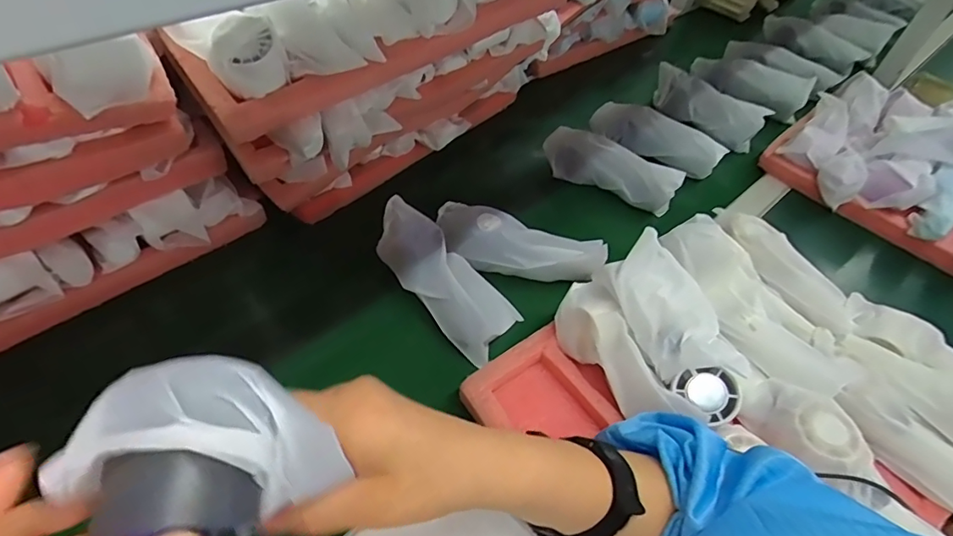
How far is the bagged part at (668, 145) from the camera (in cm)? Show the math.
Opposite edges: (597, 110), (716, 166)
Actual span ≈ 19.4 cm
Span in pixels = sqrt((716 - 597)^2 + (166 - 110)^2) = 132 px
Focal length ≈ 510 px
Distance from the camera = focal length * actual span / span in pixels = 510 * 19.4 / 132 = 75.0 cm
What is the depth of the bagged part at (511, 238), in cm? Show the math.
Opposite edges: (437, 215), (604, 265)
Actual span ≈ 19.8 cm
Span in pixels = sqrt((604 - 437)^2 + (265 - 215)^2) = 174 px
Distance from the camera = focal length * actual span / span in pixels = 510 * 19.8 / 174 = 58.0 cm
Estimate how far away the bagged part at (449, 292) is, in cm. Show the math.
Opposite edges: (386, 205), (505, 332)
Actual span ≈ 18.8 cm
Span in pixels = sqrt((505 - 386)^2 + (332 - 205)^2) = 174 px
Distance from the camera = focal length * actual span / span in pixels = 510 * 18.8 / 174 = 55.1 cm
